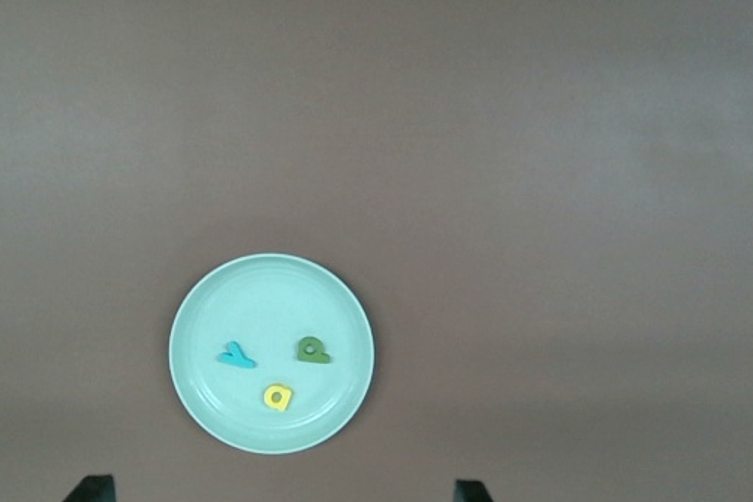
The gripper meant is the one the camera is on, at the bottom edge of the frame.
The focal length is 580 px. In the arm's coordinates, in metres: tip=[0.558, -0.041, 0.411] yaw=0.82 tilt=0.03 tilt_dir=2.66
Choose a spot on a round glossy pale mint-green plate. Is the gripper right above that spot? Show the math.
Round glossy pale mint-green plate: pixel (269, 392)
Going straight down, the gripper lands at: (315, 305)
Gap right in the picture: about -0.048 m
Gap up in the picture: about -0.087 m
Picture right, in the arm's axes = (cos(yaw), sin(yaw)) = (cos(0.82), sin(0.82)) = (0.682, 0.731)
Picture up, in the arm's axes = (-sin(yaw), cos(yaw)) = (-0.731, 0.682)
Move = gap right * picture right + gap up * picture up = -0.048 * (0.682, 0.731) + (-0.087) * (-0.731, 0.682) = (0.031, -0.094) m
Target = tip + move = (0.558, -0.041) + (0.031, -0.094) = (0.589, -0.135) m
Length of the move = sqrt(0.031^2 + (-0.094)^2) = 0.099 m
Lined up (within 0.02 m)? 0.099 >= 0.02, so no
